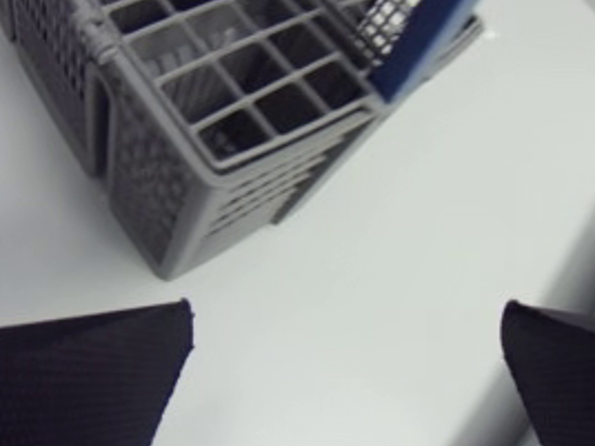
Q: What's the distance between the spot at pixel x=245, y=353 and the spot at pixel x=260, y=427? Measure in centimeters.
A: Somewhere around 3.5 cm.
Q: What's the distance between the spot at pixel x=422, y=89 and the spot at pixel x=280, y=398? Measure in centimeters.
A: Somewhere around 22.9 cm.
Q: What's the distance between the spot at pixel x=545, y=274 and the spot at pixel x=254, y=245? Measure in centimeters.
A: Somewhere around 20.4 cm.
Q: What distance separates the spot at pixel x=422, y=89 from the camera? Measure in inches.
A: 13.3 in.
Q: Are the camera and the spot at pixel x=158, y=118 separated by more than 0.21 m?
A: no
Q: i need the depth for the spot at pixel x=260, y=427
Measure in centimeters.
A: It's roughly 21.9 cm from the lens.
